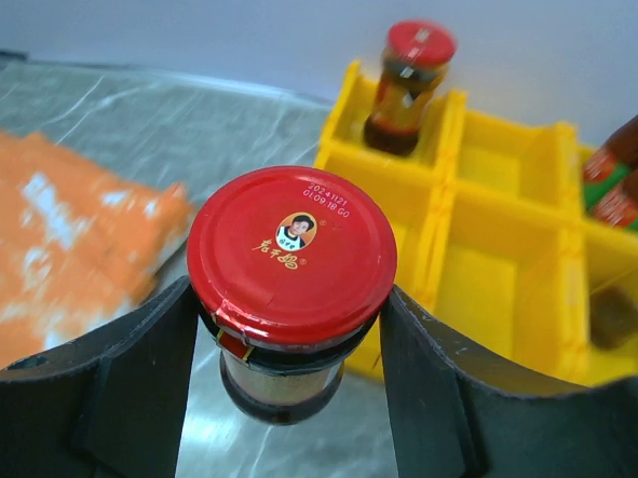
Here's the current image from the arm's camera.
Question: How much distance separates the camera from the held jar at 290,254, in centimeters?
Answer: 12.4 cm

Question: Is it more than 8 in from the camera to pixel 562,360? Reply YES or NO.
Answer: YES

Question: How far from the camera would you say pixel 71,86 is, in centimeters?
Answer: 49.9 cm

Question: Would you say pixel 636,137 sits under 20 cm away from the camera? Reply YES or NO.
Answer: NO

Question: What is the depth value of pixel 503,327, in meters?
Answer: 0.408 m

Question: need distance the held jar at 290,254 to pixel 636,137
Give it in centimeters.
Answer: 42.3 cm

